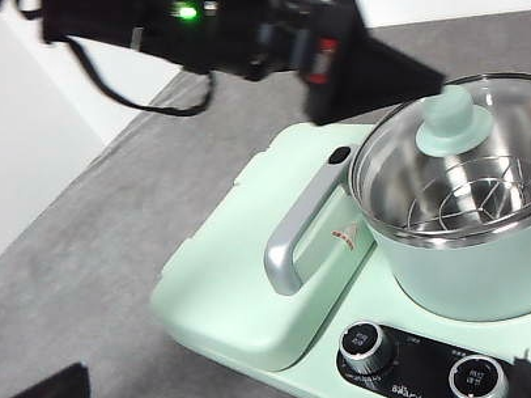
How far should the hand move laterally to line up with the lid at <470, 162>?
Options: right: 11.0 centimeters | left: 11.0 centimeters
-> right: 11.0 centimeters
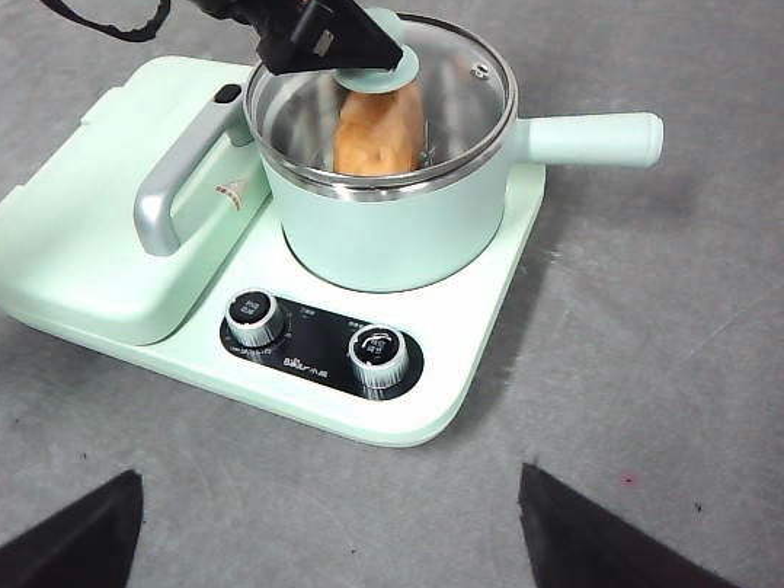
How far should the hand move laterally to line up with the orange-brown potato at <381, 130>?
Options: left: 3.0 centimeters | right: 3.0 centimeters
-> right: 3.0 centimeters
